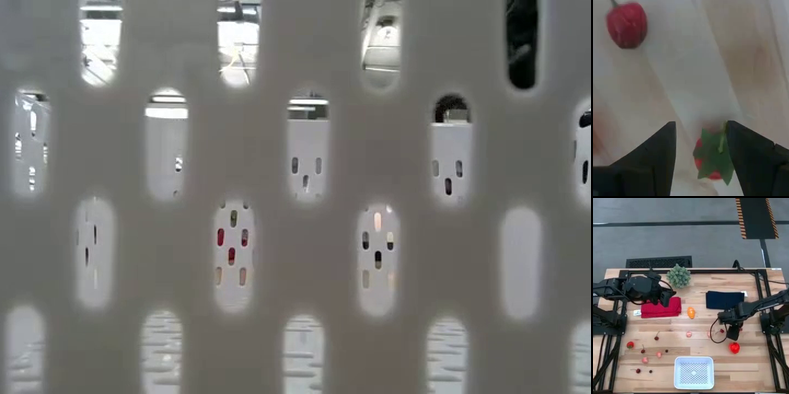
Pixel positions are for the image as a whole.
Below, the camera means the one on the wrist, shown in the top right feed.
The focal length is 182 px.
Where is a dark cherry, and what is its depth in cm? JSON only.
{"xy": [626, 24], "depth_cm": 9.5}
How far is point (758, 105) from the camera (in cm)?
12.9
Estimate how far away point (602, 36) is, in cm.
11.4
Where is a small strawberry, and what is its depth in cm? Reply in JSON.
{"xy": [713, 157], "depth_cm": 11.8}
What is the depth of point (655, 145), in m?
0.073
